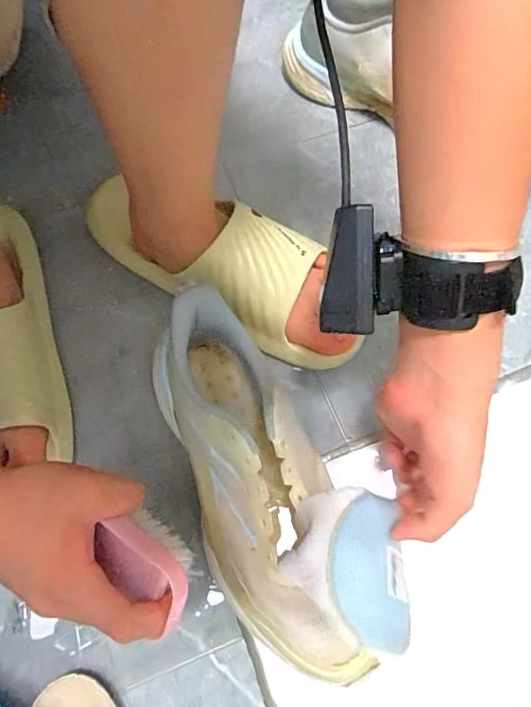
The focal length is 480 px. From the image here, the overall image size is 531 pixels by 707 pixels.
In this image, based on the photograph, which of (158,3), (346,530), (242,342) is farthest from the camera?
(242,342)

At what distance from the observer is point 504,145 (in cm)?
19.7

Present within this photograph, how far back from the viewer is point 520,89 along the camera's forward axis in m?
0.186

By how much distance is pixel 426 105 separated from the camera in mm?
205

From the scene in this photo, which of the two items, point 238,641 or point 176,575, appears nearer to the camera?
point 176,575

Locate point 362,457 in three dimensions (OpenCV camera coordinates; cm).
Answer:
(7.8, 8.3, 38.8)

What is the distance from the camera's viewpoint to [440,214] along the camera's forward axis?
220 mm

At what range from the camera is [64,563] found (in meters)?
0.253

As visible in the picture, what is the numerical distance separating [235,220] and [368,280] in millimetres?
157

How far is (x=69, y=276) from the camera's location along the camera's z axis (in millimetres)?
440

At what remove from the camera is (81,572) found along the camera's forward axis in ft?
0.832

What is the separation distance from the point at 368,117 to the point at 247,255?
251mm

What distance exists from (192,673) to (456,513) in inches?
8.35

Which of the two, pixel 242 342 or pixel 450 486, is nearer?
pixel 450 486

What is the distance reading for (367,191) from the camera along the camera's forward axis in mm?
485

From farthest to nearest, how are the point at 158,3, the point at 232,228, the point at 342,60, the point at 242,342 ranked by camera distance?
1. the point at 342,60
2. the point at 232,228
3. the point at 242,342
4. the point at 158,3

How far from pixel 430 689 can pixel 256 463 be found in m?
0.513

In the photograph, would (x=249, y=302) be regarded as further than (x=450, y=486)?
Yes

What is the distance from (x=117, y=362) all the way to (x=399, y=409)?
24.6cm

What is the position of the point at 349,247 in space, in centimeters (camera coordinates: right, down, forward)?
(4.4, -5.6, 25.7)

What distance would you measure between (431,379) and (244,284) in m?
0.167

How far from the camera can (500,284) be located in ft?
0.741

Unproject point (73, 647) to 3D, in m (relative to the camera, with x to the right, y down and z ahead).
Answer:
(-0.133, 0.203, 0.333)
